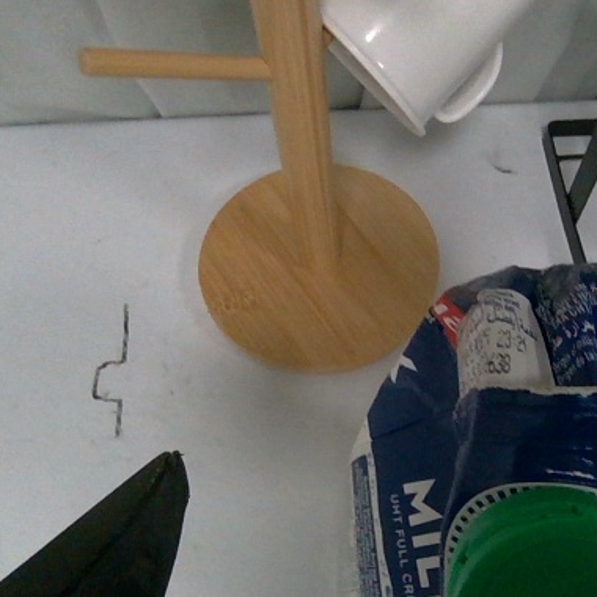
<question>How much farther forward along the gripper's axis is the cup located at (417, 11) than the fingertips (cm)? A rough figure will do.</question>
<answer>15 cm</answer>
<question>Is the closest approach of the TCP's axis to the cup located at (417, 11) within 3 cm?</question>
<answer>no</answer>
